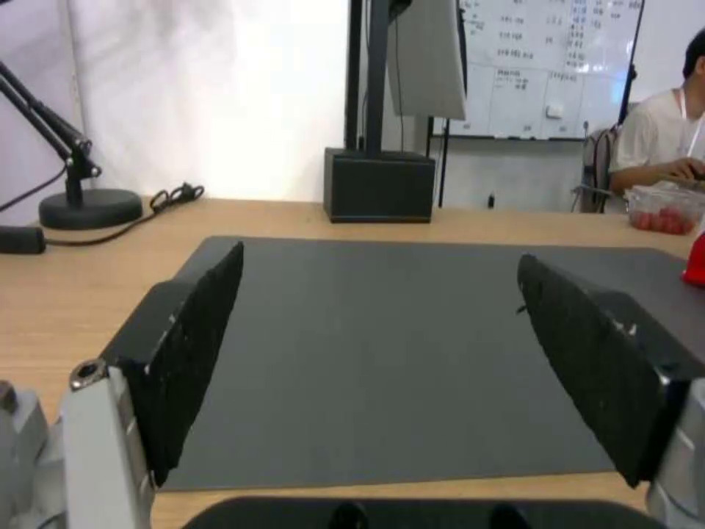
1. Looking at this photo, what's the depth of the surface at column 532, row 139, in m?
2.859 meters.
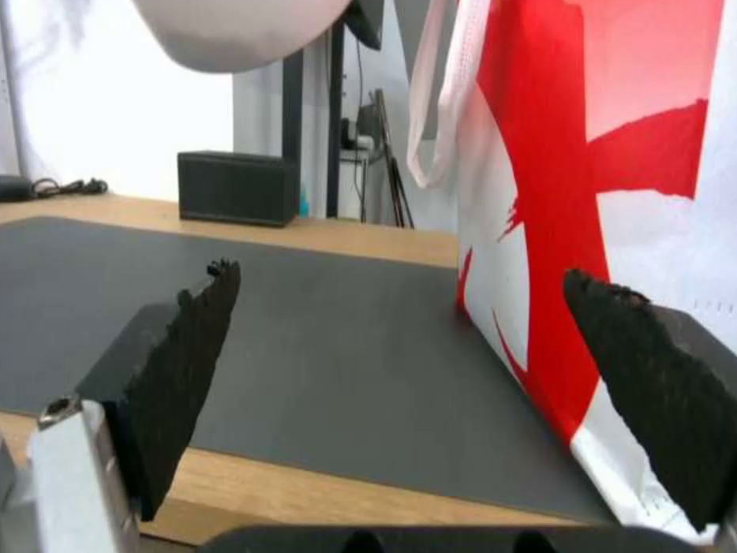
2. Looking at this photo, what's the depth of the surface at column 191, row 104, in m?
0.857 meters.
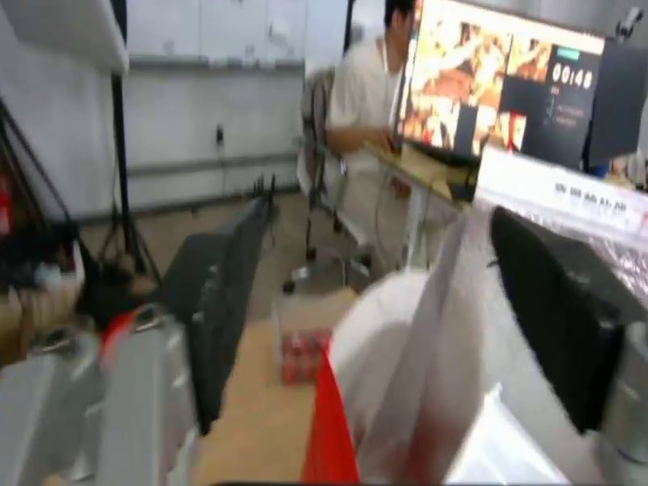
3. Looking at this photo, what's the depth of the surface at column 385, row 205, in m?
1.848 meters.
